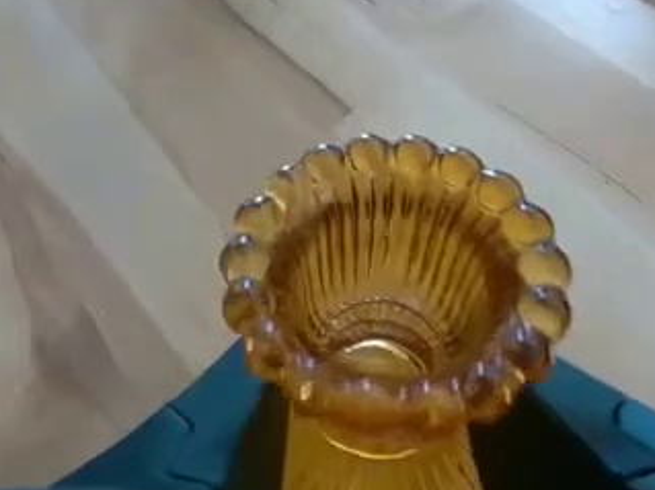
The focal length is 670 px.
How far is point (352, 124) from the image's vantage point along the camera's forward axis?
215 millimetres

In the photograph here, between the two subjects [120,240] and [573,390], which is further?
[120,240]

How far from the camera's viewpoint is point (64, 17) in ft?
0.87

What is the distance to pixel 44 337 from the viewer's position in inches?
7.24

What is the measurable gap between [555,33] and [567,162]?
0.06 meters

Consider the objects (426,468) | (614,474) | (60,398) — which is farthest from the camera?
(60,398)

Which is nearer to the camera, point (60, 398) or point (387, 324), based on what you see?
point (387, 324)

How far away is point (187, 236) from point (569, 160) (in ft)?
0.38

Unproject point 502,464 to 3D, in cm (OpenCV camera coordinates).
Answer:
(2.3, 2.9, 8.8)

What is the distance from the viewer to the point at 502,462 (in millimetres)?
88

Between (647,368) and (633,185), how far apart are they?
55mm

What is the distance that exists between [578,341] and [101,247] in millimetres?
136

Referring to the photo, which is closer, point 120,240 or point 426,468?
point 426,468

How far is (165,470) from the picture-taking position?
0.06 metres

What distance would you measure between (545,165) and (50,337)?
0.490 ft

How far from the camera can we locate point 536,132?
204 millimetres

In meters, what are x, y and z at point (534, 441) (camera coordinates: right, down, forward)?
(0.024, 0.023, 0.079)

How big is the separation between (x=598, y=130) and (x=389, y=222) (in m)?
0.13

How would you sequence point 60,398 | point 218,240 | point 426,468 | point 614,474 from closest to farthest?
point 614,474 < point 426,468 < point 60,398 < point 218,240

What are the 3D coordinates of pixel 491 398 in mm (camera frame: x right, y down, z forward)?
(18, 17, 75)

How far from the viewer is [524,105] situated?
0.690 feet

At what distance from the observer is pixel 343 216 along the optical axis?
0.09m

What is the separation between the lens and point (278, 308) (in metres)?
0.08
